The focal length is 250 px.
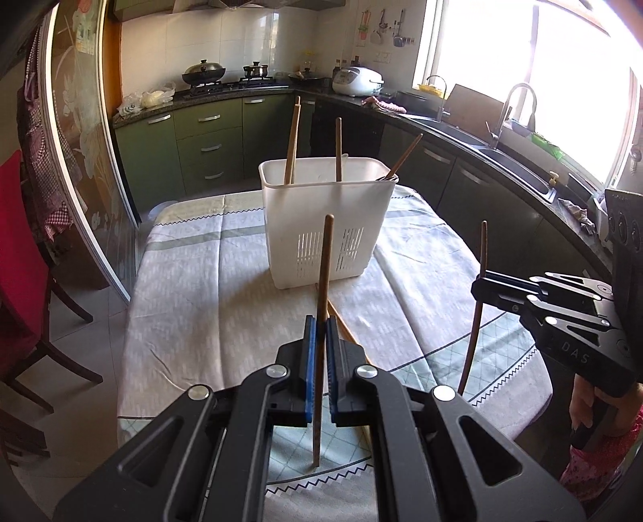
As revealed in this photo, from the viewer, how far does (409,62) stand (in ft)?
3.856

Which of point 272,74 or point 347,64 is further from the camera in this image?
point 272,74

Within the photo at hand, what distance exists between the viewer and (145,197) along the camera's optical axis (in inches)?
54.16

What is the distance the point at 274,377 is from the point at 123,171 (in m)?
1.769

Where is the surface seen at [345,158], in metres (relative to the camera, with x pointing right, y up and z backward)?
(0.030, 0.123, -0.272)

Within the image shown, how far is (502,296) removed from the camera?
0.441 feet

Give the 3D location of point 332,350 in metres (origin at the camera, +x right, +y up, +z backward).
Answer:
(0.005, -0.035, -0.094)

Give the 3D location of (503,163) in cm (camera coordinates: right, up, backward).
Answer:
(88.7, 48.2, -87.6)

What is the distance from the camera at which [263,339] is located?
0.275 m

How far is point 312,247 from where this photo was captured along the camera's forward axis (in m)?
0.284

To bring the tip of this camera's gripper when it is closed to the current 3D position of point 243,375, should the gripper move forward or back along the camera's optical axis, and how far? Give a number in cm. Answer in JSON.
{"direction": "forward", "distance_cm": 11.1}

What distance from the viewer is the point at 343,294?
333 millimetres

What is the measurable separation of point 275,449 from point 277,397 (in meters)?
0.182

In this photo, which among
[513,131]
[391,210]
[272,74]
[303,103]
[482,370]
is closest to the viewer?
[482,370]

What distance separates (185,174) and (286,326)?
1.628 meters

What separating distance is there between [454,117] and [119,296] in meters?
1.904

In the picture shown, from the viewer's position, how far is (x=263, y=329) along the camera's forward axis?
0.285 m

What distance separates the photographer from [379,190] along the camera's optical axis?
248mm

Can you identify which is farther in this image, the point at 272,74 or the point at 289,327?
the point at 272,74

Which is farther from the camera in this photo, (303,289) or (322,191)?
(303,289)

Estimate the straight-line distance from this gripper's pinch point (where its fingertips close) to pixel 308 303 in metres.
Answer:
0.188

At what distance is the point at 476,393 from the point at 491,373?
45 millimetres

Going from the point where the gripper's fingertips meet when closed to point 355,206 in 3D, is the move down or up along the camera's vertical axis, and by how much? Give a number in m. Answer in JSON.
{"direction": "up", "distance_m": 0.095}

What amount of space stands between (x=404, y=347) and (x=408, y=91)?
1.714 metres

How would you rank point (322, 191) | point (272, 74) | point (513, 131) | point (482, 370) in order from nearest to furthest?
1. point (322, 191)
2. point (482, 370)
3. point (513, 131)
4. point (272, 74)

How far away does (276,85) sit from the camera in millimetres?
1460

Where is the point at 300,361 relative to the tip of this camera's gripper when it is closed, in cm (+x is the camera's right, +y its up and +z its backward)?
(-0.7, -0.3, 4.2)
